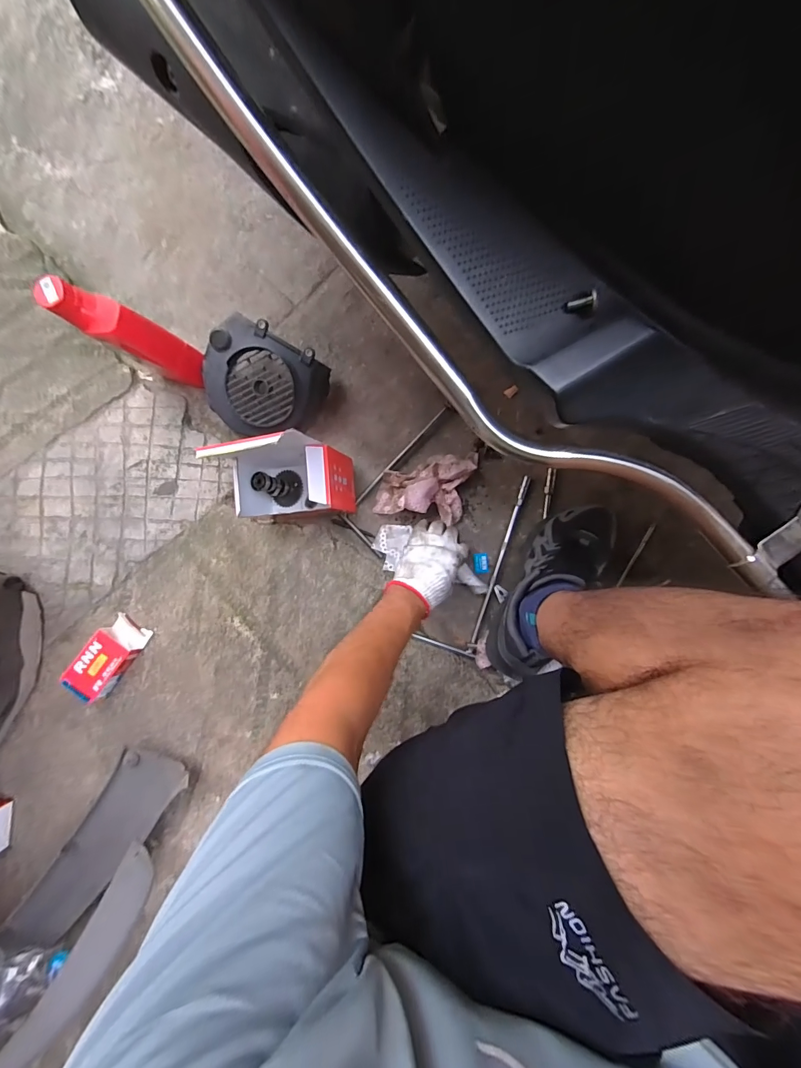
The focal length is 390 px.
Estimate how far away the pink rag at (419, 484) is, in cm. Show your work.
Endpoints: (373, 508), (463, 508)
True span: about 14.8 cm
Span in the image = 463 - 373 = 90 px
Distance = focal length * true span / span in the image = 390 * 14.8 / 90 = 64.1 cm
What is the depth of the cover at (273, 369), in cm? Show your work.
Endpoints: (202, 373), (331, 373)
True span: about 21.2 cm
Span in the image = 331 - 202 = 129 px
Distance = focal length * true span / span in the image = 390 * 21.2 / 129 = 64.1 cm
